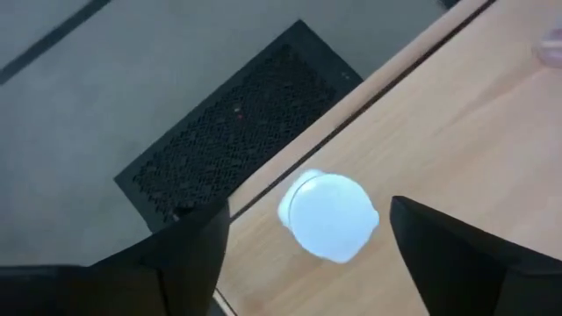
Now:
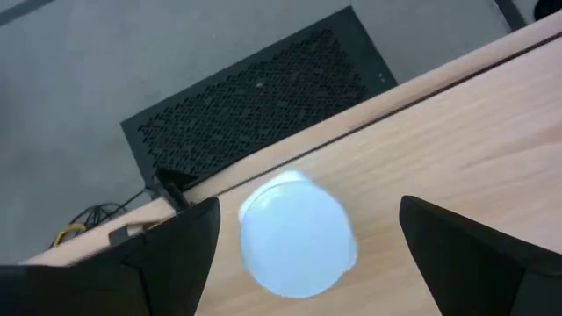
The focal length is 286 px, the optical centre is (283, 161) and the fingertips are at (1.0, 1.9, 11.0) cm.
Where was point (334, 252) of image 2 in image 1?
[360, 215]
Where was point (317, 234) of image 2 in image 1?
[346, 208]
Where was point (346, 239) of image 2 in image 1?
[368, 203]
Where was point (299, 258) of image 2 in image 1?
[337, 230]
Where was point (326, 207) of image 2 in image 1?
[346, 187]
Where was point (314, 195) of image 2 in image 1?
[335, 181]
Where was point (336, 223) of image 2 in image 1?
[358, 196]
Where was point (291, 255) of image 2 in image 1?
[331, 230]
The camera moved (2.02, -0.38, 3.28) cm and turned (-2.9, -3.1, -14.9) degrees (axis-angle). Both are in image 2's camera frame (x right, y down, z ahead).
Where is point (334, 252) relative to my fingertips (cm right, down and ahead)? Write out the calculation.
In image 1: (360, 215)
Lens distortion: small
Corrected for the turn = (360, 215) rotated by (2.9, 3.1, 14.9) degrees = (361, 221)
Parallax in y = 221 − 252 = -31 px
Pixels from centre = 221 − 161 = 60 px
Depth = (focal length × move down − pixels from centre × move ahead) / parallax = (286 × (-0.38) − 60 × 3.28) / (-31) = (-108.68 − 196.8) / (-31) = -305.48 / (-31) = 9.9 cm
Right of the camera = (x − centre x) × depth / focal length = (334 − 283) × 9.9 / 286 = 1.8 cm
Down from the camera = (y − centre y) × depth / focal length = (252 − 161) × 9.9 / 286 = 3.1 cm
From the fingertips = (right, down, depth) − fingertips = (1.8, 3.1, 9.9) − (1.0, 1.9, 11.0) = (0.8, 1.2, -1.1) cm
Between the fingers? yes
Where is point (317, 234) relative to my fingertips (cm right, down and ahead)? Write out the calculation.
In image 1: (346, 208)
Lens distortion: small
Corrected for the turn = (346, 208) rotated by (2.9, 3.1, 14.9) degrees = (349, 211)
Parallax in x = 349 − 317 = 32 px
Pixels from centre = 349 − 283 = 66 px
Depth = (focal length × move right − pixels from centre × move ahead) / parallax = (286 × 2.02 − 66 × 3.28) / 32 = (577.72 − 216.48) / 32 = 361.24 / 32 = 11.3 cm
Right of the camera = (x − centre x) × depth / focal length = (317 − 283) × 11.3 / 286 = 1.3 cm
Down from the camera = (y − centre y) × depth / focal length = (234 − 161) × 11.3 / 286 = 2.9 cm
From the fingertips = (right, down, depth) − fingertips = (1.3, 2.9, 11.3) − (1.0, 1.9, 11.0) = (0.3, 1.0, 0.3) cm
Between the fingers? maybe
